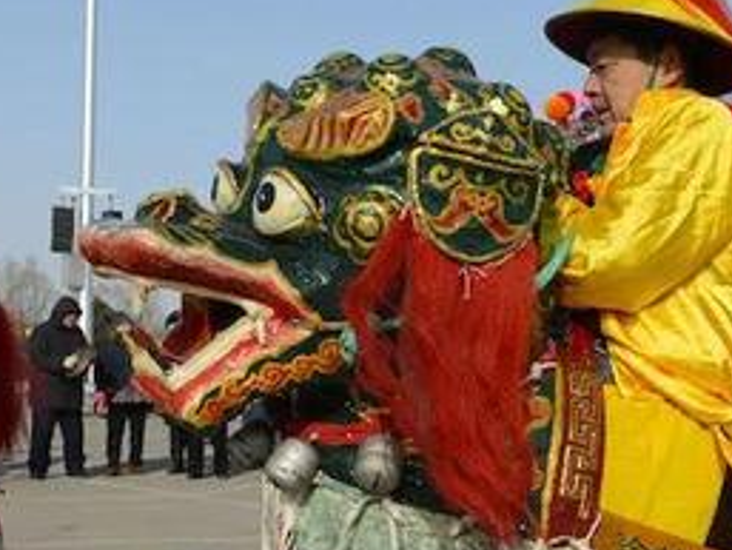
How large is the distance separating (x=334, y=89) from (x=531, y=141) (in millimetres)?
380

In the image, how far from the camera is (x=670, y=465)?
252 cm

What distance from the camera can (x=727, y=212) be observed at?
8.11 ft

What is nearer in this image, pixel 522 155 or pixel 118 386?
pixel 522 155

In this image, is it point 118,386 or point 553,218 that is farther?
point 118,386

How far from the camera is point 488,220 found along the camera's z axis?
87.9 inches

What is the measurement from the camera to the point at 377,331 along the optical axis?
2.30 meters

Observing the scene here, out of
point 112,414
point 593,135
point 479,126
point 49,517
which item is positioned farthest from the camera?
point 112,414

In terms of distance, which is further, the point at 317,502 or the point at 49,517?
the point at 49,517

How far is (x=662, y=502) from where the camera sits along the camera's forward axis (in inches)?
98.9

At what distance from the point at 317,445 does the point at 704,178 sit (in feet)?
2.82

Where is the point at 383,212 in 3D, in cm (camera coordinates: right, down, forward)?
(3, -11, 234)

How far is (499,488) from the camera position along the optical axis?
226cm

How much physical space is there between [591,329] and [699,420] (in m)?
0.28

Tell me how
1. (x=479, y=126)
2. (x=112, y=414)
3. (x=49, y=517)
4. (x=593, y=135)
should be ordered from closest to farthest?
(x=479, y=126) → (x=593, y=135) → (x=49, y=517) → (x=112, y=414)

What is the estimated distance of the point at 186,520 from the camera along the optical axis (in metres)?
9.89

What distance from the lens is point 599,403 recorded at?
2.50 metres

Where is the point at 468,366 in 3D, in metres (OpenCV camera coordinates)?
(0.17, 0.15, 2.21)

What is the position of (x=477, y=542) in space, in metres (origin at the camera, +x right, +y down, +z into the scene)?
(0.20, 0.49, 2.43)

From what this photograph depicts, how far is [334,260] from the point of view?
239cm

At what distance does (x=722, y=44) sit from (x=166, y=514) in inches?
322

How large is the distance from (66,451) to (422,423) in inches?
454

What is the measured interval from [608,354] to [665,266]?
0.27 metres
